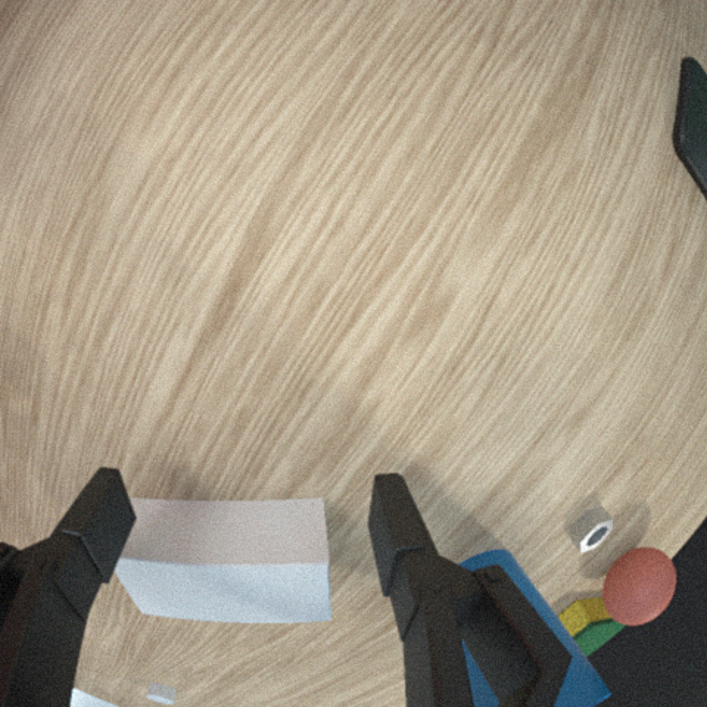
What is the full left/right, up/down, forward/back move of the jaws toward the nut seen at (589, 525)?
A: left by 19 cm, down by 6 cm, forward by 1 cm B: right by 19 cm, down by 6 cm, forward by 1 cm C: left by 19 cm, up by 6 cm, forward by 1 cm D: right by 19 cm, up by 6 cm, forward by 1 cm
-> B: right by 19 cm, down by 6 cm, forward by 1 cm
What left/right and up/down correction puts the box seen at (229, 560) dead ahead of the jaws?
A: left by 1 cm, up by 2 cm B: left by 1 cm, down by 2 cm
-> B: left by 1 cm, down by 2 cm
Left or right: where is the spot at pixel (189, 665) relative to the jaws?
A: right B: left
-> B: left
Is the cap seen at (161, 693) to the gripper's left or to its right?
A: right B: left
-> B: left
